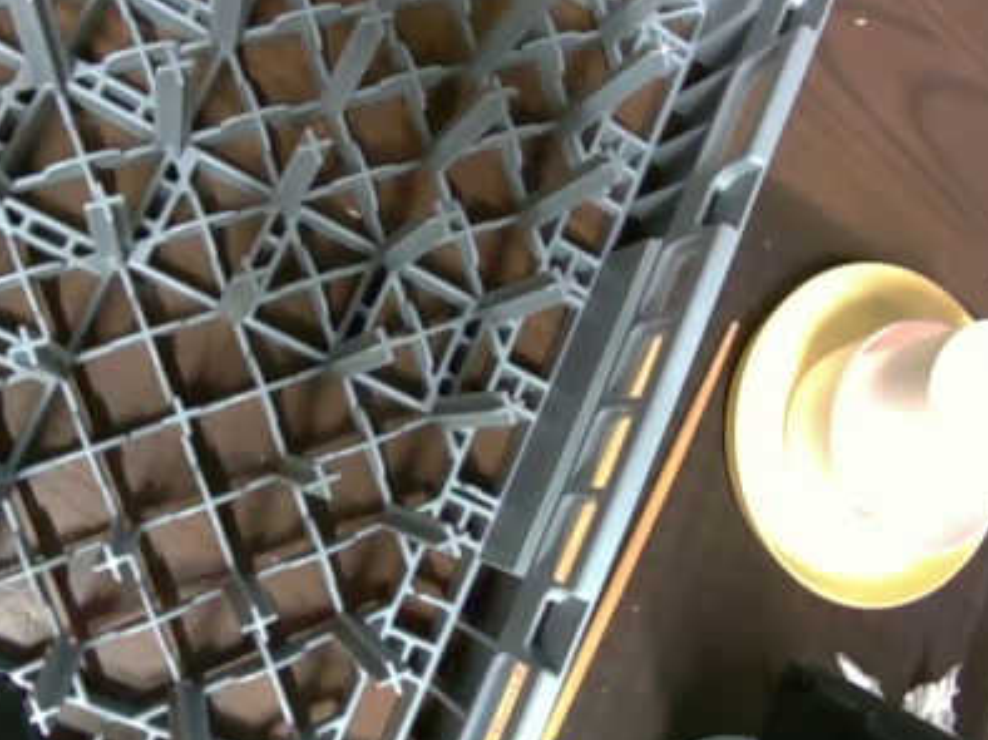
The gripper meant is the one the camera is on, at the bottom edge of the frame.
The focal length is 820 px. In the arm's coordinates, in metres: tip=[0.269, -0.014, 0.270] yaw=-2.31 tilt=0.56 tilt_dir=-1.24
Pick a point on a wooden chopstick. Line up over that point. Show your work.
Wooden chopstick: pixel (708, 385)
Going straight down, the gripper lands at: (203, 516)
Gap right in the picture ~ 0.256 m
Gap up in the picture ~ 0.066 m
Picture right, in the arm's axes = (cos(yaw), sin(yaw)) = (cos(-2.31), sin(-2.31)) = (-0.674, -0.739)
Picture up, in the arm's axes = (-sin(yaw), cos(yaw)) = (0.739, -0.674)
Move = gap right * picture right + gap up * picture up = 0.256 * (-0.674, -0.739) + 0.066 * (0.739, -0.674) = (-0.124, -0.234) m
Goal = tip + move = (0.269, -0.014) + (-0.124, -0.234) = (0.145, -0.248) m
Distance to move = sqrt((-0.124)**2 + (-0.234)**2) = 0.265 m
Lined up already (within 0.02 m)? 0.265 >= 0.02, so no
